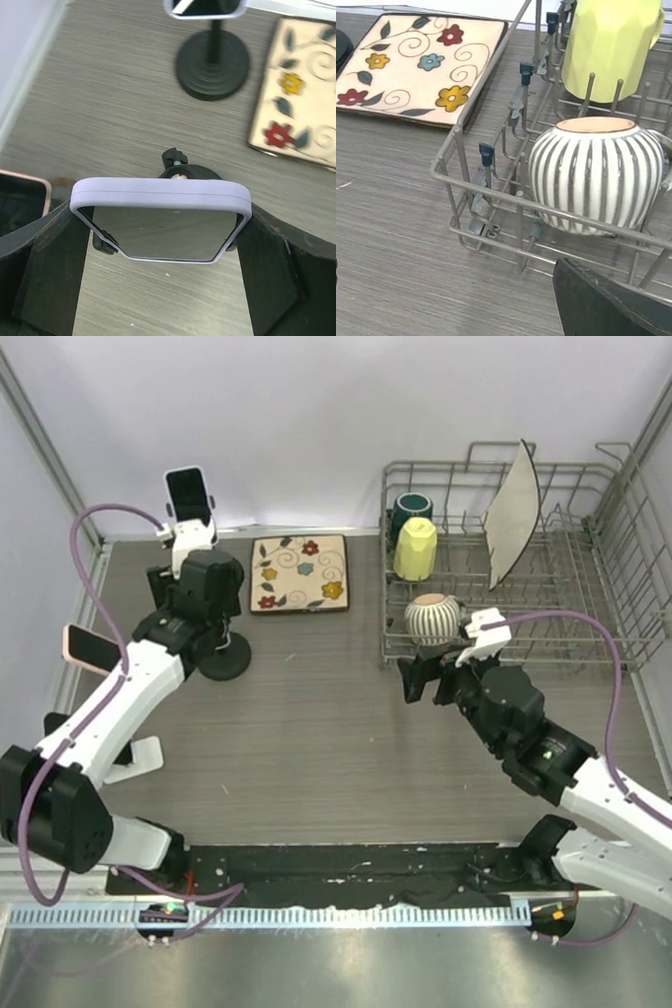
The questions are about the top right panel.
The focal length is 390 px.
The off-center distance of the striped mug located at (597, 172) from the gripper centerline is 10.4 cm to the right.
To center on the yellow cup located at (612, 34), the arm must translate right.
